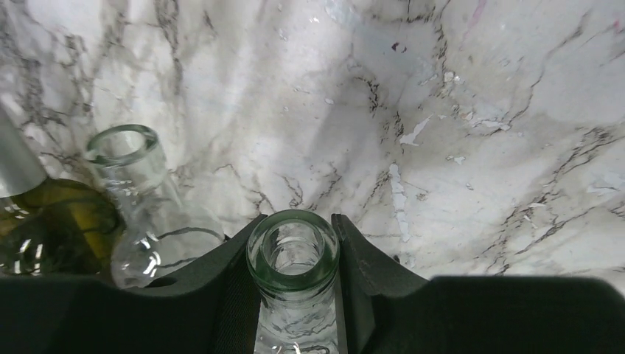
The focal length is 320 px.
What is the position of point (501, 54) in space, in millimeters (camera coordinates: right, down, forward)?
(75, -50, 127)

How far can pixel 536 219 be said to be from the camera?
0.171 metres

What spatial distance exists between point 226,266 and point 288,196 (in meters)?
0.122

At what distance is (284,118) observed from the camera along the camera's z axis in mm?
170

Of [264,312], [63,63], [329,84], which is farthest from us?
[63,63]

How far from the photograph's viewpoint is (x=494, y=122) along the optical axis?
0.144m

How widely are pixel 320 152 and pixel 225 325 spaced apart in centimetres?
11.8

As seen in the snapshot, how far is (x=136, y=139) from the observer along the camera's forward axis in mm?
147

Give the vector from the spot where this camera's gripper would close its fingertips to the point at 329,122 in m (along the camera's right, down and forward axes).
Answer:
(0.015, -0.049, 0.016)

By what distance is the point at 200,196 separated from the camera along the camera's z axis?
227 mm

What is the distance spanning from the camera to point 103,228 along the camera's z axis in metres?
0.216

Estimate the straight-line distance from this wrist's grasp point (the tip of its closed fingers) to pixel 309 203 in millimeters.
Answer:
57

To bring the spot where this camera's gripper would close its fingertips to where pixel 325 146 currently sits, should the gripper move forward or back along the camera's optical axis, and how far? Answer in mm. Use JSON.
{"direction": "forward", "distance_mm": 26}

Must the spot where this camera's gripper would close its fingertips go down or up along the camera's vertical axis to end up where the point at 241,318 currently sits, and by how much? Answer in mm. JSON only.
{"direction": "down", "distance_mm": 20}

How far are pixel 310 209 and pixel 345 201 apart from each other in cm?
2.5

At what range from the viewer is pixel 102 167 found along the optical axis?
5.17 inches

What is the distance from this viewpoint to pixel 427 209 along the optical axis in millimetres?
185

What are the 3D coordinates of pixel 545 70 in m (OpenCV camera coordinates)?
(0.092, -0.044, 0.127)

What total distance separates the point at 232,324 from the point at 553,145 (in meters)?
0.154

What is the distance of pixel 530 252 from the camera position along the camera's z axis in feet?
0.612

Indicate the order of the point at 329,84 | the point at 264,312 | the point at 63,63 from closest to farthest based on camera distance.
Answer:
the point at 264,312
the point at 329,84
the point at 63,63

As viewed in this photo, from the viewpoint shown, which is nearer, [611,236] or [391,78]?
[391,78]

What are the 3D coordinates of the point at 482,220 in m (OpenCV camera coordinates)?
(0.095, 0.023, 0.181)

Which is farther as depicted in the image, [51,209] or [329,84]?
[51,209]

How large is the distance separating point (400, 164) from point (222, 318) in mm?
126

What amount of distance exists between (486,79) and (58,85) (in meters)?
0.239
